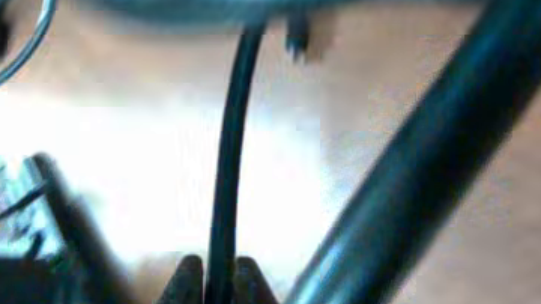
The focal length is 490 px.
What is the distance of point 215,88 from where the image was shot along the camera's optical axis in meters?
0.334

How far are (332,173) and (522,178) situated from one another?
0.285ft

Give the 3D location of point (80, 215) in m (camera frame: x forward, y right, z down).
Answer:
(0.437, -0.174, 0.059)

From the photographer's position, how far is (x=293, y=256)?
0.863 feet

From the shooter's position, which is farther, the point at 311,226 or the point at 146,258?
the point at 146,258

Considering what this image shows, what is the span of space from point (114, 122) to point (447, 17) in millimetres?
298

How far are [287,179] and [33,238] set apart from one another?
0.262 meters

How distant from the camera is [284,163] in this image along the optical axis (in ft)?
0.914

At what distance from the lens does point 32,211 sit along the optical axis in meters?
0.429

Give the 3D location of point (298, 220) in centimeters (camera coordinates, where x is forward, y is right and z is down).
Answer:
(26.6, 1.4, 3.6)

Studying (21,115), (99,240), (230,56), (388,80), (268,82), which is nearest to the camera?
(388,80)

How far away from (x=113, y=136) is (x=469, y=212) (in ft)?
1.009

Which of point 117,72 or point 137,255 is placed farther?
point 117,72

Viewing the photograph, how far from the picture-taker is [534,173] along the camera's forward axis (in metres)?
0.194

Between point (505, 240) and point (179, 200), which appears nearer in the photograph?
point (505, 240)

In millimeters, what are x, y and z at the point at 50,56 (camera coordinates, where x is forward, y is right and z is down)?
(574, -273, -118)

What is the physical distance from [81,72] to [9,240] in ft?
0.595

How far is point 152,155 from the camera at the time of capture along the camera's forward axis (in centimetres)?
37.3

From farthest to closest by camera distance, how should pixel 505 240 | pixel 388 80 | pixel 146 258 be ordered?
pixel 146 258 → pixel 388 80 → pixel 505 240

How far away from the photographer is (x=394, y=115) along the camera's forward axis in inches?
9.34

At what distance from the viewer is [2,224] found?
1.476ft

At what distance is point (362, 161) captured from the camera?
0.804 ft

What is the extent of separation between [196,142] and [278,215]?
0.094 m
